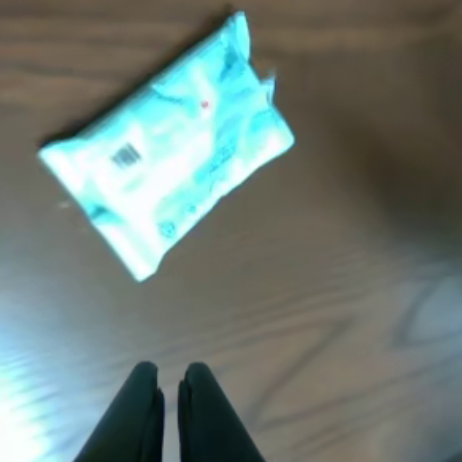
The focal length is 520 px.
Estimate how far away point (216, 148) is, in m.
0.279
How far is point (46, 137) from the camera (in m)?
0.265
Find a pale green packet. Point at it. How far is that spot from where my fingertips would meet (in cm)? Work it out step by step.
Where the fingertips would meet: pixel (160, 389), depth ≈ 9.5 cm
Pale green packet: pixel (178, 145), depth ≈ 27.4 cm
Ahead = object depth - fingertip depth = 27.4 - 9.5 = 17.9 cm
Right of the fingertips ≈ 0.8 cm
Down from the fingertips ≈ -6.6 cm
Straight-line distance = √(ahead² + right² + down²) = √(17.9² + 0.8² + (-6.6)²) = 19.1 cm
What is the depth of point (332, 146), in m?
0.341
